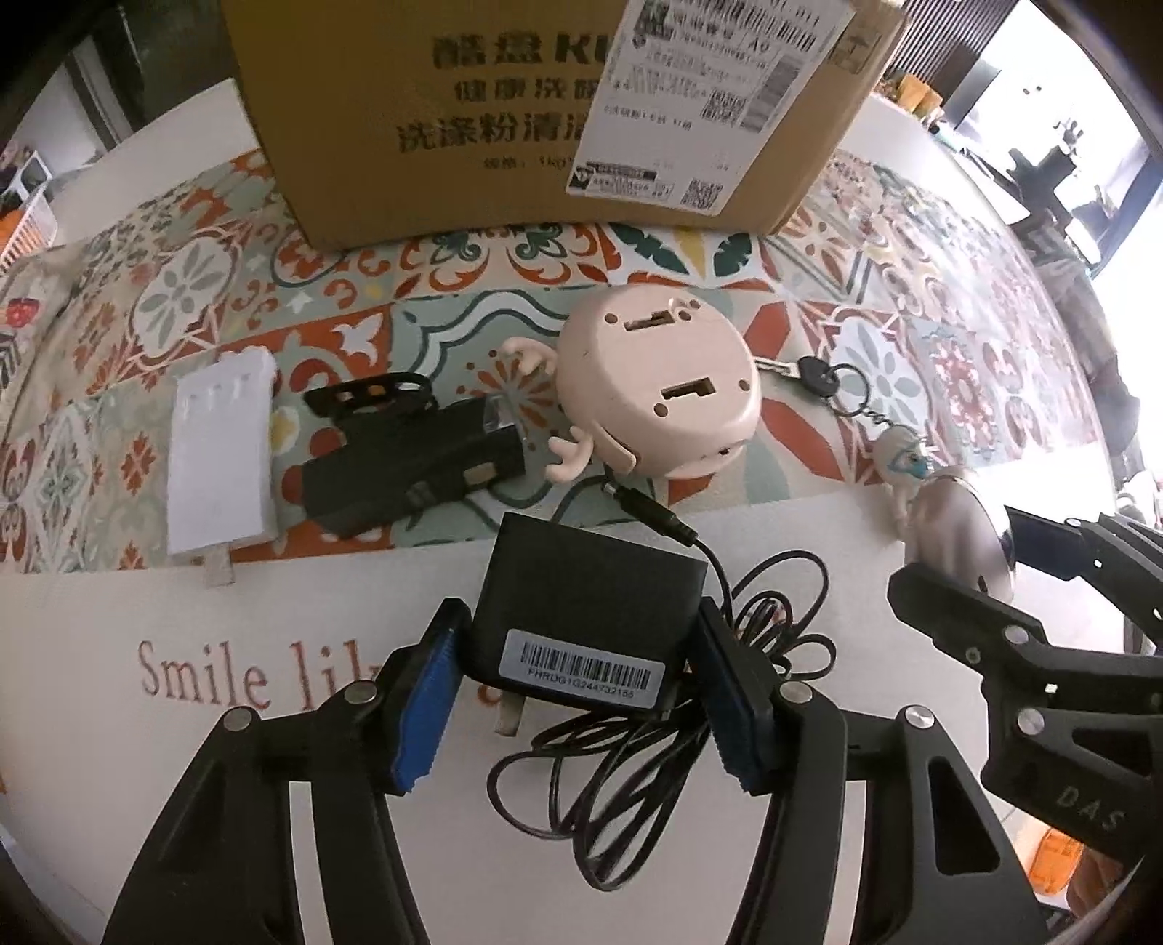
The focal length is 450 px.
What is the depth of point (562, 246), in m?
0.180
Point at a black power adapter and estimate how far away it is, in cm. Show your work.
Position in the image: (583, 618)
Edges: (480, 594), (686, 646)
Apparent span = √((686 - 480)² + (646 - 594)²) = 212 px
Actual span ≈ 5.1 cm
Distance from the camera = focal length × actual span / apparent span = 450 × 5.1 / 212 = 10.8 cm
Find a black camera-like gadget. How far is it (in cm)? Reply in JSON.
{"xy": [409, 454], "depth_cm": 12.3}
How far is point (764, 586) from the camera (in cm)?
15.5
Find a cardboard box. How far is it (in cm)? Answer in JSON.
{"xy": [357, 155], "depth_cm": 11.7}
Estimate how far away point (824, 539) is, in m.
0.162
